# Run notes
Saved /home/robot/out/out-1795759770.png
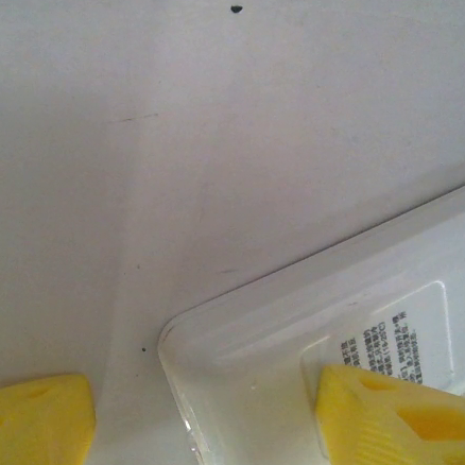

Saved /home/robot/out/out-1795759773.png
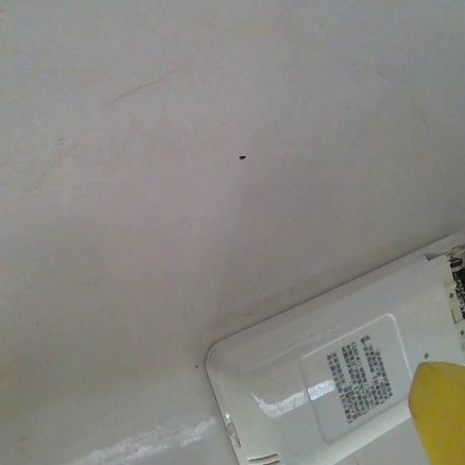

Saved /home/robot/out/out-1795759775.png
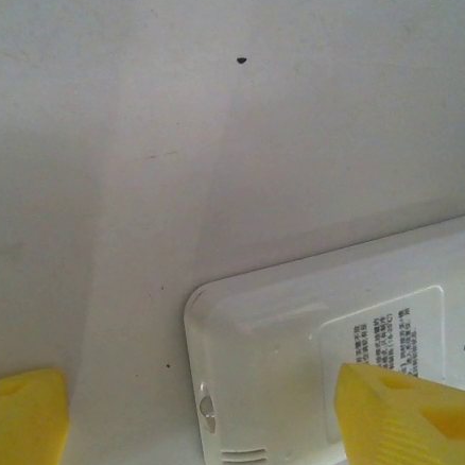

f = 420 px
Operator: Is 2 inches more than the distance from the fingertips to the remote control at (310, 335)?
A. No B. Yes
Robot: B
